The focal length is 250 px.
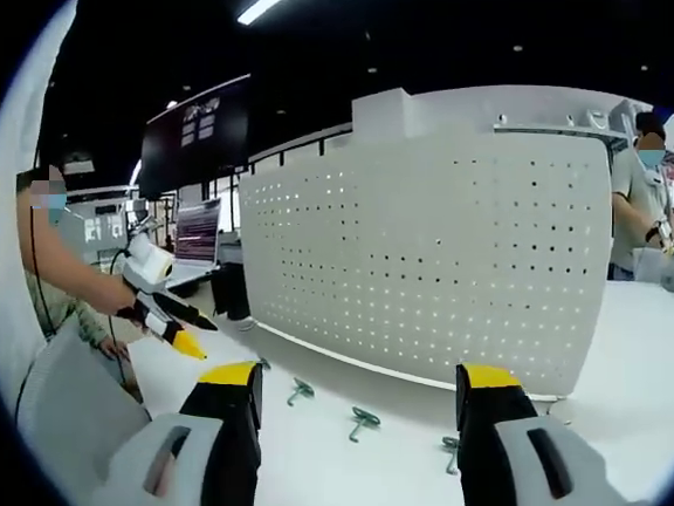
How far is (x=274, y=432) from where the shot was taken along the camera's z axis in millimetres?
258

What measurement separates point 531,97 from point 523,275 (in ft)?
9.36

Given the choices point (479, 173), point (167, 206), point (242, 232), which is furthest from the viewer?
point (167, 206)

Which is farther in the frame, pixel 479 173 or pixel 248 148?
pixel 248 148

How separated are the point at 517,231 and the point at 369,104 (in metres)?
3.10

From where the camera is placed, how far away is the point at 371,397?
32.9 cm

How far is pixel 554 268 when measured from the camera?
0.22 metres

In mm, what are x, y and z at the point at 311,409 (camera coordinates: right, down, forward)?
(-41, 228, 310)

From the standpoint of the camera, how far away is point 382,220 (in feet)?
1.16

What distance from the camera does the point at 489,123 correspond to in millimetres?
2030

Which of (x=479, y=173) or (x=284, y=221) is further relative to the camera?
(x=284, y=221)

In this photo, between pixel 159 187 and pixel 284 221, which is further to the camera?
pixel 159 187

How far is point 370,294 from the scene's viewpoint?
0.39 m

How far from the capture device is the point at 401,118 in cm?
251.0

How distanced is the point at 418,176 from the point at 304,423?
372mm

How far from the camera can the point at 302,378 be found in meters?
0.39

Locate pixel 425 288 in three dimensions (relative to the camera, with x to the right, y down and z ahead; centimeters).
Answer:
(12.3, 5.0, 32.9)

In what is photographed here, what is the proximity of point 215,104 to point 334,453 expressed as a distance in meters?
0.96

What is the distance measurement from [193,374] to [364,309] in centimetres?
34.9

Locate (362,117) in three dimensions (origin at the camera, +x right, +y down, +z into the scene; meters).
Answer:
(0.297, -1.725, 2.816)

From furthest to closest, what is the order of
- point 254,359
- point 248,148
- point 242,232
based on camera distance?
point 248,148 > point 242,232 > point 254,359

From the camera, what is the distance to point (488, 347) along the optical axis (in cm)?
27.9
